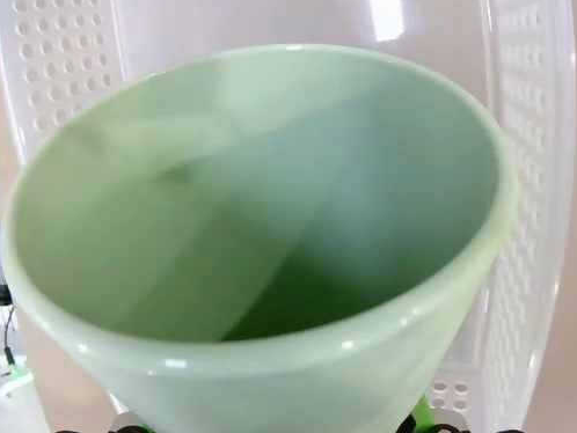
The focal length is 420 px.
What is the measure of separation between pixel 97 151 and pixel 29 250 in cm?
3.7

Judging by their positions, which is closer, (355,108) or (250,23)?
(355,108)

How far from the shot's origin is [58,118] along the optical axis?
7.13 inches

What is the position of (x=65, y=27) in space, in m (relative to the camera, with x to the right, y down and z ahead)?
(-0.112, -0.098, 0.179)

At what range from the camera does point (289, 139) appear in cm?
11.8

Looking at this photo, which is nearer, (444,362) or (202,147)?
(202,147)

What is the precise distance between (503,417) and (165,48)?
0.824ft

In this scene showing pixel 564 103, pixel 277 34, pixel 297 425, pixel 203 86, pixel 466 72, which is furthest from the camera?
pixel 277 34

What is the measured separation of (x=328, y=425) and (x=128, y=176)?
0.266ft

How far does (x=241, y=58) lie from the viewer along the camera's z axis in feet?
0.358

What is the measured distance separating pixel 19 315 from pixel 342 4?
40.0cm

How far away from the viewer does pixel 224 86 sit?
0.368 ft

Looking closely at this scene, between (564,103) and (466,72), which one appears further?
(466,72)

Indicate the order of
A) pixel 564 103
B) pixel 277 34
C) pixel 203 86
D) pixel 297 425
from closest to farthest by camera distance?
pixel 297 425 → pixel 564 103 → pixel 203 86 → pixel 277 34

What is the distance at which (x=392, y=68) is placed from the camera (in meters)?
0.095

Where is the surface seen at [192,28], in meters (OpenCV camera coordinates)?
(-0.053, -0.107, 0.219)

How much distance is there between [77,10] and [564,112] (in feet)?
0.718

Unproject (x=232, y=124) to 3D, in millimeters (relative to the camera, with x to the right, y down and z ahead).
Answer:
(-16, -26, 118)

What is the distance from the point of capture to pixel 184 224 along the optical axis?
0.122 m

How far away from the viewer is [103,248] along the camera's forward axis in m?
0.100

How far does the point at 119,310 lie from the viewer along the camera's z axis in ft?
0.334

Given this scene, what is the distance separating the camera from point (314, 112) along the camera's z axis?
0.113 metres

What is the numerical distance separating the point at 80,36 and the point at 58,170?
142 mm
